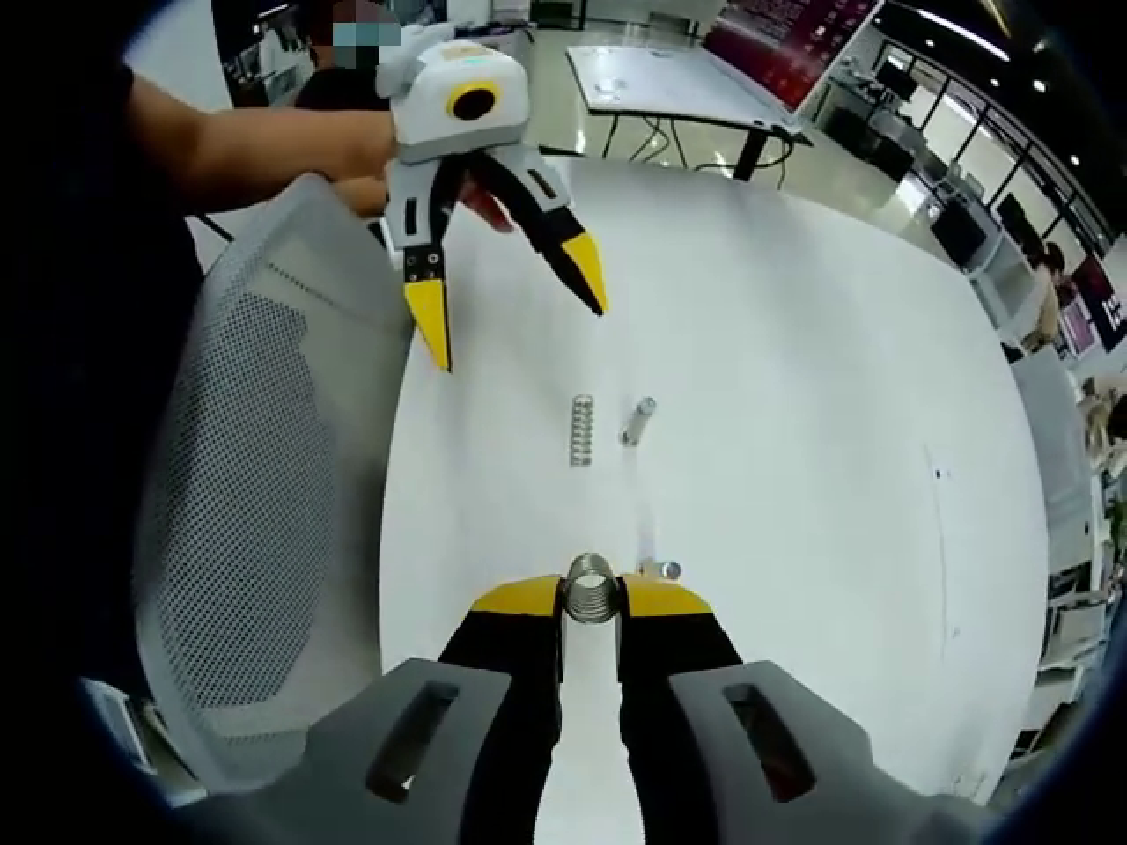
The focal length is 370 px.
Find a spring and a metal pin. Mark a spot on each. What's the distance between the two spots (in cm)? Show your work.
Spring: at (581, 405), depth: about 28.8 cm
Metal pin: at (631, 435), depth: about 27.2 cm
Difference in the image plane: about 4.2 cm
Depth difference = 28.8 - 27.2 = 1.6 cm
Straight-line distance = sqrt(difference in the image plane^2 + depth difference^2) = sqrt(4.2^2 + 1.6^2) = 4.5 cm
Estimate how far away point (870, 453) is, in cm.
29.3
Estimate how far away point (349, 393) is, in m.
0.271
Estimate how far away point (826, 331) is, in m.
0.351
